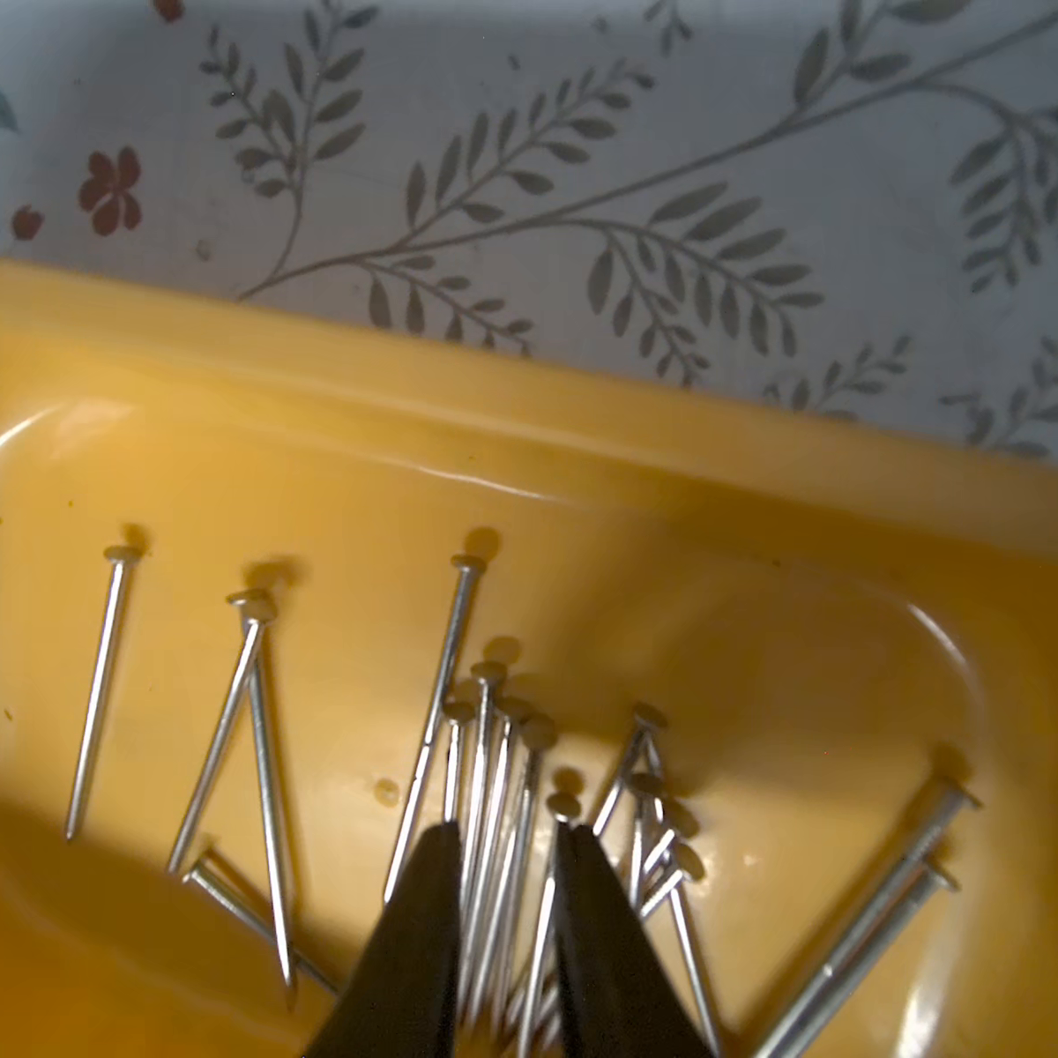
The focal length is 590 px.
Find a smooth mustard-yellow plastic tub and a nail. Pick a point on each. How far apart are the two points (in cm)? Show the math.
Smooth mustard-yellow plastic tub: at (877, 611), depth: about 9.9 cm
Nail: at (472, 567), depth: about 11.2 cm
Difference across the image: about 6.9 cm
Depth difference = 11.2 - 9.9 = 1.3 cm
Total distance = sqrt(difference across the image^2 + depth difference^2) = sqrt(6.9^2 + 1.3^2) = 7.0 cm
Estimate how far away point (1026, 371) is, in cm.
9.4
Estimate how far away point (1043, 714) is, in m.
0.10
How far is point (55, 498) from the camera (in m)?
0.13
